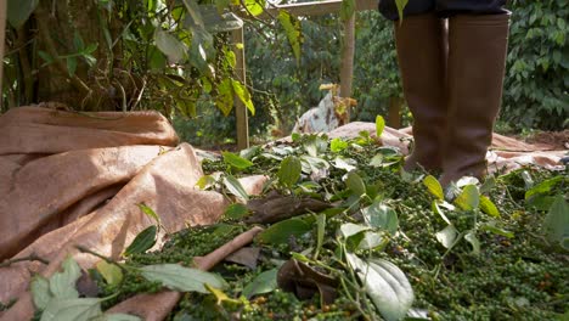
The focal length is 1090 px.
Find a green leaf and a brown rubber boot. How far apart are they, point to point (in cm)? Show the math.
Green leaf: pixel (182, 277), depth ≈ 163.5 cm
Brown rubber boot: pixel (473, 91), depth ≈ 226.1 cm
Gap in the image plane ≈ 62.9 cm
Depth gap = 226.1 − 163.5 = 62.6 cm
Total distance = √(gap in the image plane² + depth gap²) = √(62.9² + 62.6²) = 88.7 cm
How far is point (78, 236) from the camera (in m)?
1.85
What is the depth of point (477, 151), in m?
2.31
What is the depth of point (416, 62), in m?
2.38
